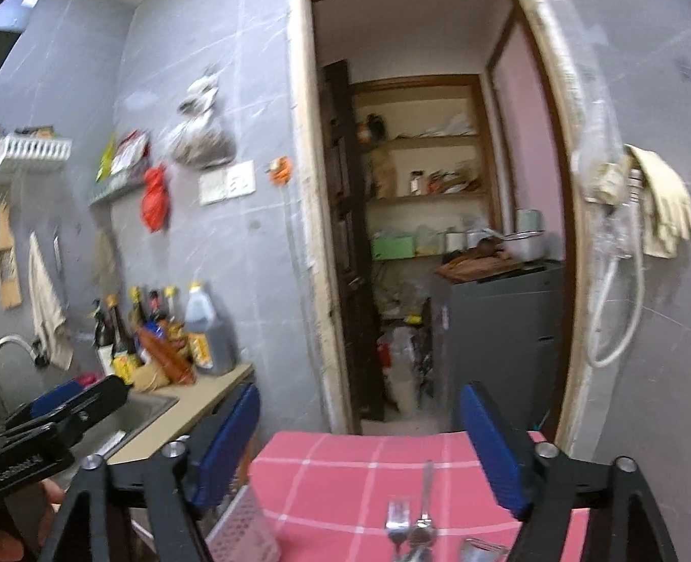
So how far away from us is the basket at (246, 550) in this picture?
Estimated at 8 in.
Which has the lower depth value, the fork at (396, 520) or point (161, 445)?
The fork at (396, 520) sits closer.
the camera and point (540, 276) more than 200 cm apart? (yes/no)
no
